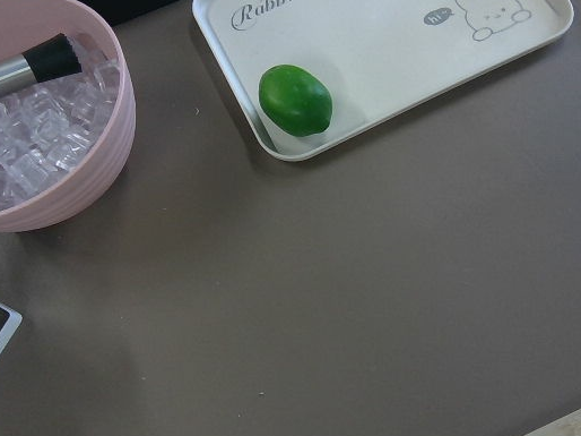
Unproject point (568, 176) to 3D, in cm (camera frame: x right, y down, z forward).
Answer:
(22.3, -3.4, 41.4)

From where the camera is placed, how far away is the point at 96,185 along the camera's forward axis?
397 millimetres

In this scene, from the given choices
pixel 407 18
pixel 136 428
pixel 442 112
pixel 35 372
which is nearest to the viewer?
pixel 136 428

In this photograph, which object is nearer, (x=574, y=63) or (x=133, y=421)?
(x=133, y=421)

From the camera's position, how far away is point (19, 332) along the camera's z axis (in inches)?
16.81

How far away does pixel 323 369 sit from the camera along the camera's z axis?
0.38m

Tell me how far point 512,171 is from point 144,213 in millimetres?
309

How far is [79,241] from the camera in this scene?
0.45m

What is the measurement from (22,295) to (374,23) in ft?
1.28

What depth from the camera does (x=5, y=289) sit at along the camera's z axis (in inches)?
17.46

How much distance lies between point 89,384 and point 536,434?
1.057 ft

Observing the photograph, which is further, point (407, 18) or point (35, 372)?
point (407, 18)

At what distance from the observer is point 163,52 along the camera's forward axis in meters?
0.52

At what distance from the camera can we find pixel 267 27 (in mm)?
507

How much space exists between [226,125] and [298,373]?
22.6 cm

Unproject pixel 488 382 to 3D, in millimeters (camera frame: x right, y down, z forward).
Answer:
(141, 116, 364)

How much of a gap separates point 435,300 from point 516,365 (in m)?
0.07

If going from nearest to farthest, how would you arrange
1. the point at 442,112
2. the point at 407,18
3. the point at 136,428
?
the point at 136,428 → the point at 442,112 → the point at 407,18

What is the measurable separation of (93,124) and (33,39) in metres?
0.10

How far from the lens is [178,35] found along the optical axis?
52.0cm

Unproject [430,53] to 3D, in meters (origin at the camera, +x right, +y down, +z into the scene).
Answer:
(0.126, -0.148, 0.472)

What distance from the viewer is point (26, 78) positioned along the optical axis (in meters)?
0.42

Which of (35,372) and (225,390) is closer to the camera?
(225,390)
